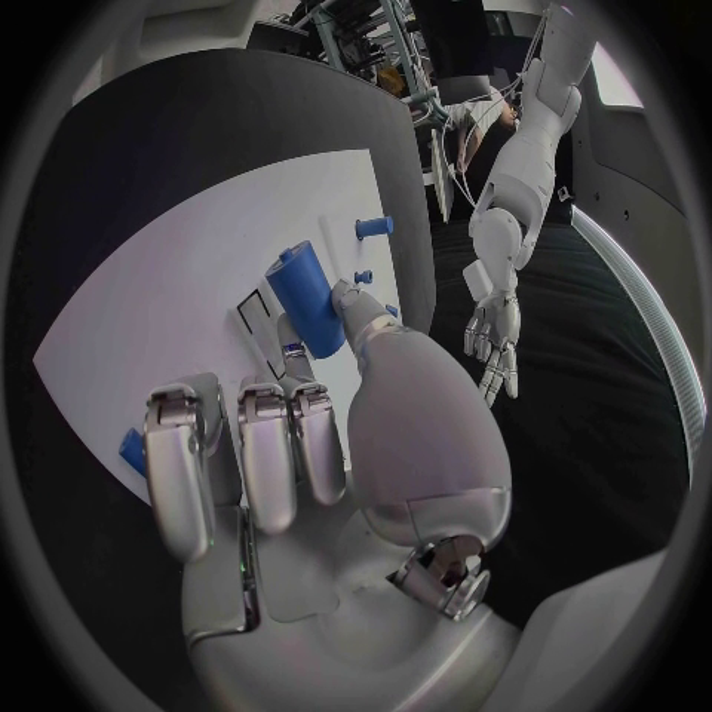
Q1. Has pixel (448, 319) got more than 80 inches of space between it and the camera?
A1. No

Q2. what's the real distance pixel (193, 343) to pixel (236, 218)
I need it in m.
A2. 0.075 meters

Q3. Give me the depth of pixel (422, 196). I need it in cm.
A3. 52.4 centimeters

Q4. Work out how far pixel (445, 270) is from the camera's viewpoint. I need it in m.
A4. 1.481 meters

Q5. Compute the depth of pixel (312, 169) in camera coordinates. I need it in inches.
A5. 6.5 inches

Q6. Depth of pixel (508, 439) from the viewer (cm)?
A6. 63.1 centimeters

